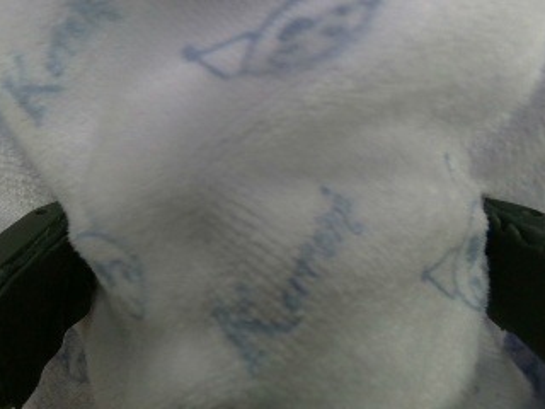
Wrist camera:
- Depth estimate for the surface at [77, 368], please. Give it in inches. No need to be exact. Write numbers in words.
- three inches
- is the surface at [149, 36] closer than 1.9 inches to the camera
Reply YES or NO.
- NO
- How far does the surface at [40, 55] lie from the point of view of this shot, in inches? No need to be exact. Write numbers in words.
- three inches
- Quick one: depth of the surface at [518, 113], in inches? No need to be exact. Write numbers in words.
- three inches
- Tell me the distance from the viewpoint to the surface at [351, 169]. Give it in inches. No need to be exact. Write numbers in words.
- three inches
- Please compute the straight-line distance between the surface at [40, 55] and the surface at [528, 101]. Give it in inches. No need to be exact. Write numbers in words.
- four inches
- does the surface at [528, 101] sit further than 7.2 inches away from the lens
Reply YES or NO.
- NO
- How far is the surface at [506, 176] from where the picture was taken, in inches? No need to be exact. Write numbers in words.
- three inches
